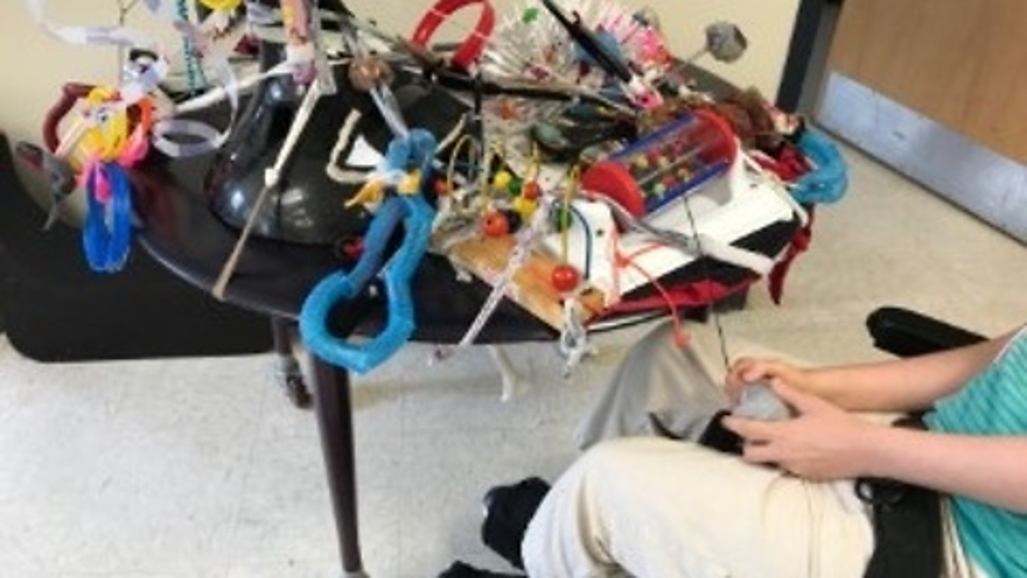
1. Quick one: depth of the table top at <304, 264>? A rough figure will do.
Close to 2.1 m.
